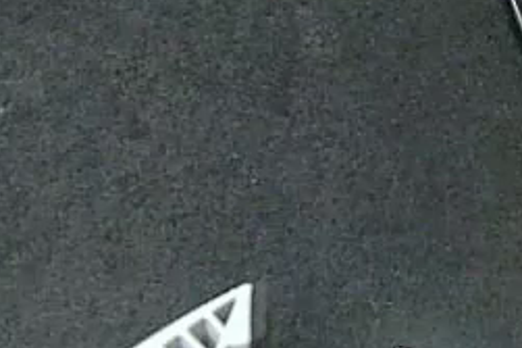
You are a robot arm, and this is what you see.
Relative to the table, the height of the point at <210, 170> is 0 centimeters.
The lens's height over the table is 20 centimeters.
